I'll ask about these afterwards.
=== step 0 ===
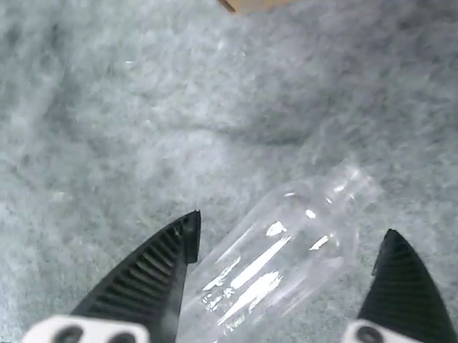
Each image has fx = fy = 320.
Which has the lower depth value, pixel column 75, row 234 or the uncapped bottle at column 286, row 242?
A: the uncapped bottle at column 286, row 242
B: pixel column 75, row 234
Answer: A
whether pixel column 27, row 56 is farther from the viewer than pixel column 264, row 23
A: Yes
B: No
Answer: A
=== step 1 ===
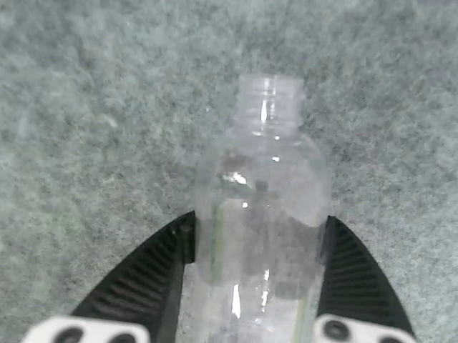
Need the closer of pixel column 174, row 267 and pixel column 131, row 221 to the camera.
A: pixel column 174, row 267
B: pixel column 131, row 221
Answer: A
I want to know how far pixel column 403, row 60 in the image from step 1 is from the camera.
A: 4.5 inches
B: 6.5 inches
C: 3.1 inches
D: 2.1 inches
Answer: A
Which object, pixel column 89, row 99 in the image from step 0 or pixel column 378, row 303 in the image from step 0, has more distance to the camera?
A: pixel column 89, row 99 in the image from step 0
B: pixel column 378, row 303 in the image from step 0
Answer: A
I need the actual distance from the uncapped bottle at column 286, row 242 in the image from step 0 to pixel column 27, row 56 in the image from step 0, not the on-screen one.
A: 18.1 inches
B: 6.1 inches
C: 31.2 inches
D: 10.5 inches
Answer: B
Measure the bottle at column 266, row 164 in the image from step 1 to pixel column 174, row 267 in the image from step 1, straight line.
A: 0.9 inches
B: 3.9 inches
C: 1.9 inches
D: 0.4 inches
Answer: C
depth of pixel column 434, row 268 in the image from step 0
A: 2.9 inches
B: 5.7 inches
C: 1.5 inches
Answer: B
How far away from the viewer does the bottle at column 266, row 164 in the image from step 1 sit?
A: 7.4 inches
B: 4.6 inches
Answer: B
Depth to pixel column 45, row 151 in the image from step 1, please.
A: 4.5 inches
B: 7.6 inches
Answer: A
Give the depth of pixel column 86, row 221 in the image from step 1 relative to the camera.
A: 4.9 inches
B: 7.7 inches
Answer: A
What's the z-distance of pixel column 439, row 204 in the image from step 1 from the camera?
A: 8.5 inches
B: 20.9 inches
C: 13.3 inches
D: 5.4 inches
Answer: D
